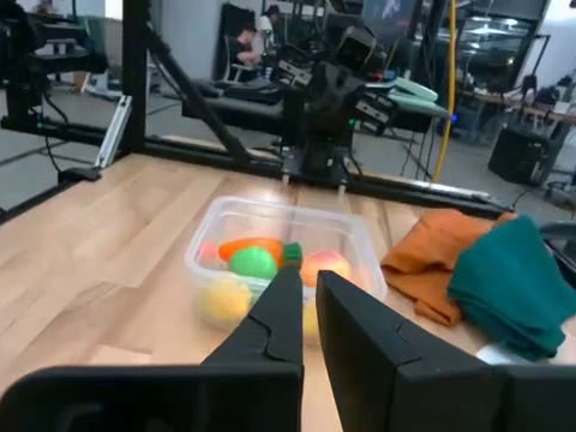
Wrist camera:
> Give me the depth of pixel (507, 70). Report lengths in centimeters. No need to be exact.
Its depth is about 427cm.
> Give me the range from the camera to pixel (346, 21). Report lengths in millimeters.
It's about 574mm away.
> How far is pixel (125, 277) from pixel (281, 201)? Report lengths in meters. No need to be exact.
Roughly 0.32m in a straight line.
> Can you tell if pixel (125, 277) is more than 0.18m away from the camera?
Yes.
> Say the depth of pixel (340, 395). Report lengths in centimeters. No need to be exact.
Its depth is about 8cm.
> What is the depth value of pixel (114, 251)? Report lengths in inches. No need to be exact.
Roughly 17in from the viewpoint.
